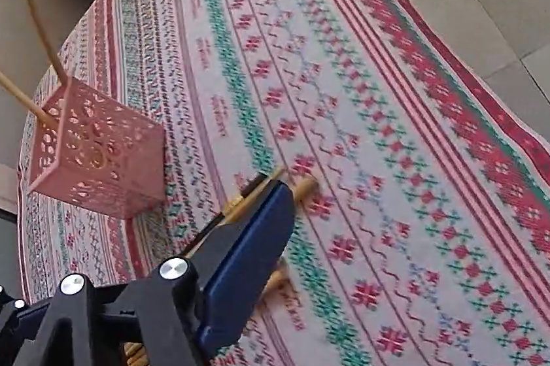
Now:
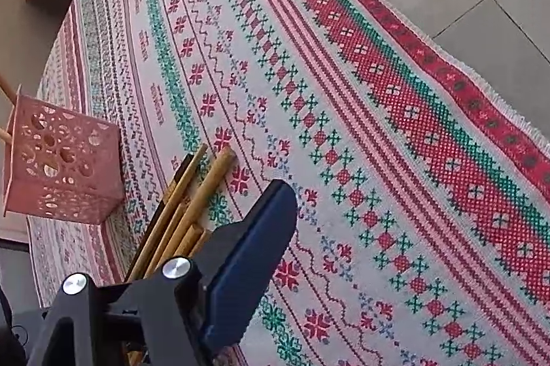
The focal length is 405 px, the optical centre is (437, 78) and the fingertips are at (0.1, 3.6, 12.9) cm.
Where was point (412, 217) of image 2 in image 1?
[499, 252]
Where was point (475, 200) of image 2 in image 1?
[548, 242]
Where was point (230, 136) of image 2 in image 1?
[313, 163]
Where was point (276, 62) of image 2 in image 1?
[372, 105]
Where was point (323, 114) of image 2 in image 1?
[421, 159]
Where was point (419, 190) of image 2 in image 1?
[506, 231]
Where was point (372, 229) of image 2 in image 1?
[462, 260]
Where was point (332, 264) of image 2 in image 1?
[418, 287]
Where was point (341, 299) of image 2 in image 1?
[421, 318]
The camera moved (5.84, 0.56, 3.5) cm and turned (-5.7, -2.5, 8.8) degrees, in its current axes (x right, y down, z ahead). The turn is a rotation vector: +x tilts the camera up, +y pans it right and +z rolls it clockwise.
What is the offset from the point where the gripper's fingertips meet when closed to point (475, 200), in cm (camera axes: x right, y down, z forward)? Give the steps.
In image 1: (548, 242)
Lens distortion: too large to triangulate
Estimated depth ≈ 14.9 cm
Right of the camera = (x - centre x) × depth / focal length = (475 - 437) × 14.9 / 405 = 1.4 cm
Down from the camera = (y - centre y) × depth / focal length = (200 - 78) × 14.9 / 405 = 4.5 cm
Offset = (right, down, depth) - fingertips = (1.4, 4.5, 14.9) - (0.1, 3.6, 12.9) = (1.3, 0.9, 2.0) cm
Between the fingers? no
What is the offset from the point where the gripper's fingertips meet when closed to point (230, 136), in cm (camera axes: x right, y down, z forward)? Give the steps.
In image 1: (313, 163)
Lens distortion: too large to triangulate
Estimated depth ≈ 20.3 cm
Right of the camera ≈ -11.6 cm
Down from the camera ≈ 3.2 cm
Offset = (right, down, depth) - fingertips = (-11.6, 3.2, 20.3) - (0.1, 3.6, 12.9) = (-11.7, -0.4, 7.4) cm
Between the fingers? no
